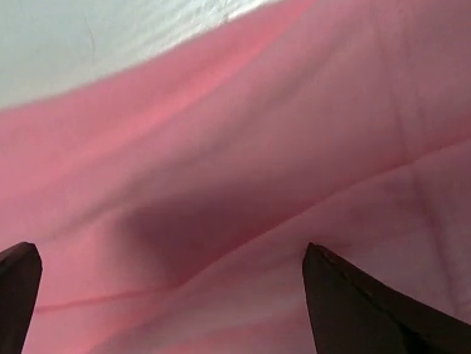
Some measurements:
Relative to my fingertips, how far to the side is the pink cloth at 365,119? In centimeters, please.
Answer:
Right 5.8cm
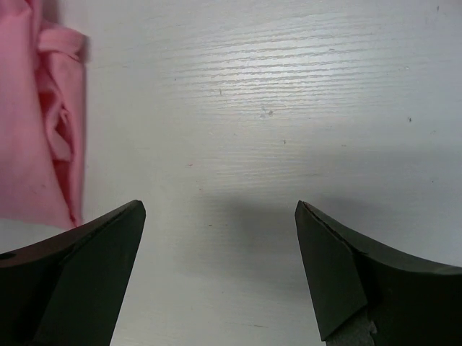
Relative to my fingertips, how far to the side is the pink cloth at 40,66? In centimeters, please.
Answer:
Left 15.4cm
